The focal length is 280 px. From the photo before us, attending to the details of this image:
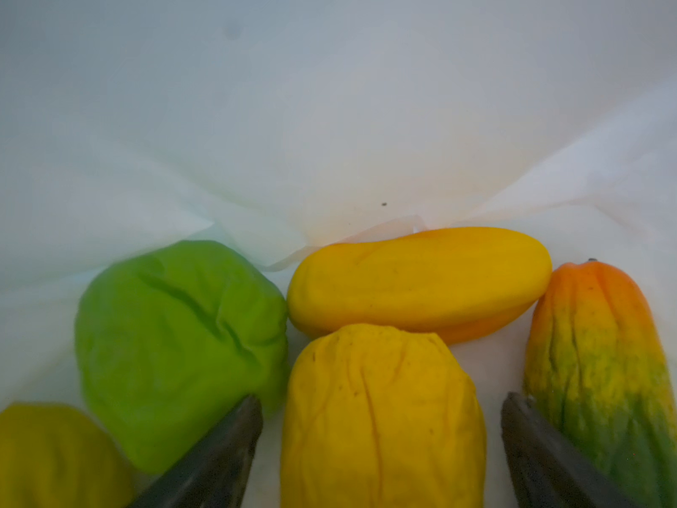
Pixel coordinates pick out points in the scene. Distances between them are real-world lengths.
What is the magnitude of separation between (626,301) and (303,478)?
0.419 ft

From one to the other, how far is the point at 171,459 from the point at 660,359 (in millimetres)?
168

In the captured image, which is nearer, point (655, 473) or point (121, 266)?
point (655, 473)

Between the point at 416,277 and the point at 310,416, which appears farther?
the point at 416,277

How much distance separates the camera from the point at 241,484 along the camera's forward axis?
9.0 cm

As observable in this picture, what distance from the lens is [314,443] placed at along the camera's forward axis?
0.081 m

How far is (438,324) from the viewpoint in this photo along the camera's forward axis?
0.355 ft

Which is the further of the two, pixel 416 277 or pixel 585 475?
pixel 416 277

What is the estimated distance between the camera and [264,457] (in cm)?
13.9

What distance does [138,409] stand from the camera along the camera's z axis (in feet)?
0.329

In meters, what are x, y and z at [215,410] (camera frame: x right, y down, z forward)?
(-0.039, 0.048, 0.101)

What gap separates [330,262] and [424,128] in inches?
6.99

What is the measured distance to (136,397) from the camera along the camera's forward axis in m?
0.102

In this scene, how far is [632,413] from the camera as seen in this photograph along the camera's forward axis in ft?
0.265

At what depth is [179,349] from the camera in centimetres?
10.6

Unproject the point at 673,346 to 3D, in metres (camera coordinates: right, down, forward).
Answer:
(0.175, 0.046, 0.125)

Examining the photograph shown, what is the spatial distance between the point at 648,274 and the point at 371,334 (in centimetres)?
17.9

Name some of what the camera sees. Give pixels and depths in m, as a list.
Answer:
- wrinkled yellow fruit (381, 422): 0.078 m
- green fruit (180, 343): 0.107 m
